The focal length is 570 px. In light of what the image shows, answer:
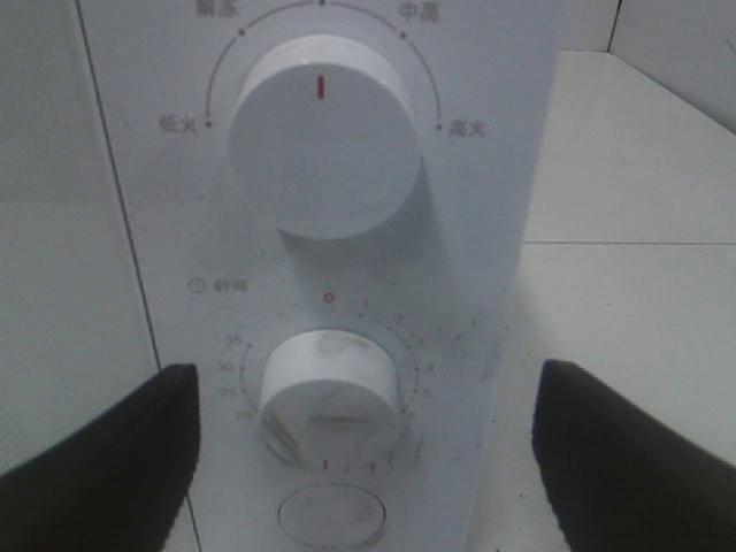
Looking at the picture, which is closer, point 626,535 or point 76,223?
point 626,535

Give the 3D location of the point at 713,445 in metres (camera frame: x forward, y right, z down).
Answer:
(0.285, 0.170, 0.094)

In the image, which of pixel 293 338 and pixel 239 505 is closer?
pixel 293 338

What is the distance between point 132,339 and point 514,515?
7.15 inches

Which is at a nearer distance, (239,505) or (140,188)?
(140,188)

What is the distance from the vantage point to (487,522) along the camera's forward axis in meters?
0.246

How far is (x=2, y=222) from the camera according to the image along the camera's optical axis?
0.135 metres

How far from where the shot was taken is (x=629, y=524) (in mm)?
85

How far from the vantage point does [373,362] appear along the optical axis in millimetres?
147

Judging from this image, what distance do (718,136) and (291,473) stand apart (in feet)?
2.174

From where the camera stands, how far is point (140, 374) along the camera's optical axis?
16.0 centimetres

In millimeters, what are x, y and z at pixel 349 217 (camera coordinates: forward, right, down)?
(116, -4, -7)

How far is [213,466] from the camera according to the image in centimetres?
18.0

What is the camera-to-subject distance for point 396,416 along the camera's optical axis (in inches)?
5.78

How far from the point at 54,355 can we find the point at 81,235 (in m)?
0.041

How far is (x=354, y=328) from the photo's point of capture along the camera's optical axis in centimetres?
15.1

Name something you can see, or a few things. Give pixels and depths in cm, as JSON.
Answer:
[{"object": "round button", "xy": [335, 519], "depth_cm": 19.5}, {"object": "power knob", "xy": [323, 138], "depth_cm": 10.7}]
